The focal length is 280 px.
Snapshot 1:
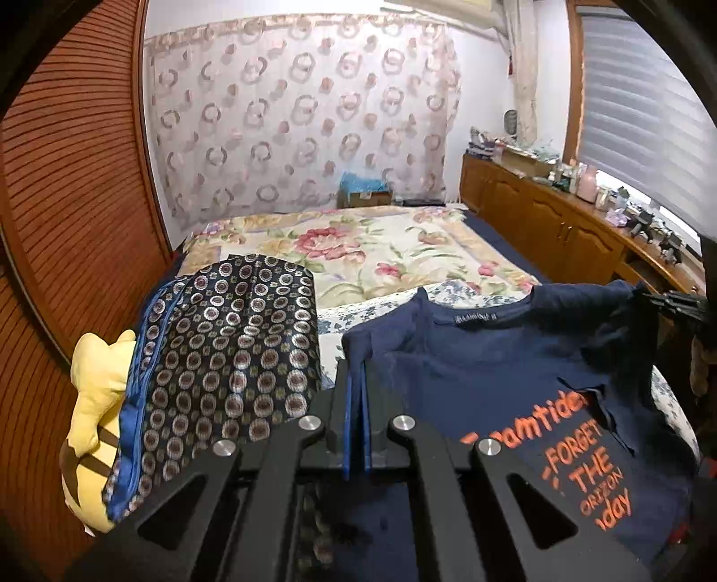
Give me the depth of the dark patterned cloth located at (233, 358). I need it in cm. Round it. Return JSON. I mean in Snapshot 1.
{"value_cm": 20}
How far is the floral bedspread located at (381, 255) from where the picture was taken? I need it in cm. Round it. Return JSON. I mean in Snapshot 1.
{"value_cm": 102}
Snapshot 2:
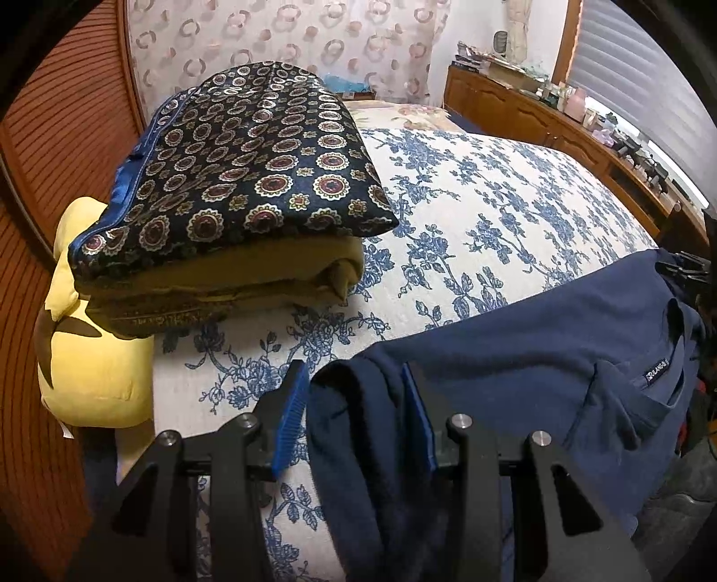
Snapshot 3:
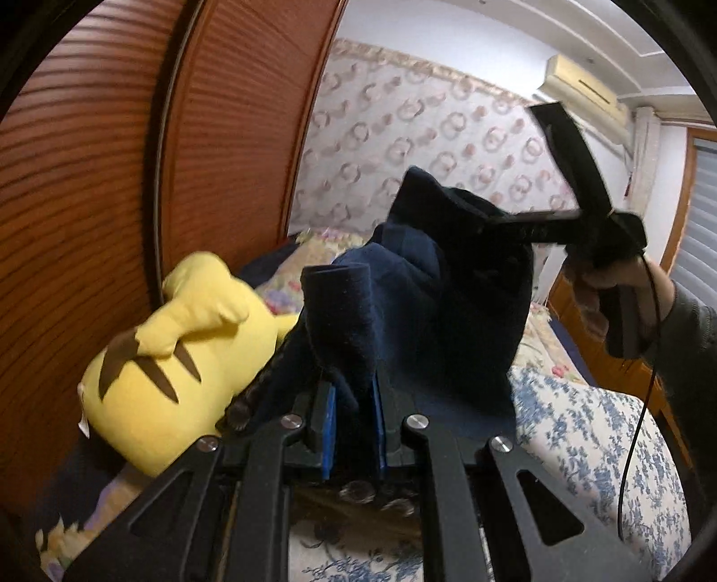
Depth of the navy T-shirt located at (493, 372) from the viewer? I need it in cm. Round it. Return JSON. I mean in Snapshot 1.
{"value_cm": 27}
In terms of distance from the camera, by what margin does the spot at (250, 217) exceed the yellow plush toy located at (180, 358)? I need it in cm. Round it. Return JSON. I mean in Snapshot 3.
{"value_cm": 52}
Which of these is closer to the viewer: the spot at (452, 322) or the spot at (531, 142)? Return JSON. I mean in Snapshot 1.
{"value": "spot at (452, 322)"}
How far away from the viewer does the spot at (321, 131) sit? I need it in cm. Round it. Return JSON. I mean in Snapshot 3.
{"value_cm": 174}
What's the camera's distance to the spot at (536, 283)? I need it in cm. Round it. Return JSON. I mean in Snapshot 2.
{"value_cm": 17}
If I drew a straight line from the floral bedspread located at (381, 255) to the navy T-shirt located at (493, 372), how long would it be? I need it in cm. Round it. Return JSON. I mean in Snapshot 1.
{"value_cm": 78}
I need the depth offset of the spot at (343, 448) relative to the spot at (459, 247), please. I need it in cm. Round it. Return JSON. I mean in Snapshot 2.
{"value_cm": -8}
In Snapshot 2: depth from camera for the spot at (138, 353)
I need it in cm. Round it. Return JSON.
{"value_cm": 27}
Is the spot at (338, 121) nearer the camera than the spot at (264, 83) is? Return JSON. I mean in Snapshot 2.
{"value": true}
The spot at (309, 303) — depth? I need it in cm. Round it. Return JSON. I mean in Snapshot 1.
{"value_cm": 28}
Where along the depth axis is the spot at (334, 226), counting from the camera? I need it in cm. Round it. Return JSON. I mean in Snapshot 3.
{"value_cm": 205}
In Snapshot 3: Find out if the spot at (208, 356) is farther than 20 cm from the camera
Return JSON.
{"value": true}
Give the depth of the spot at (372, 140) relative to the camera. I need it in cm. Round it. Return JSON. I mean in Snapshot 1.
{"value_cm": 175}
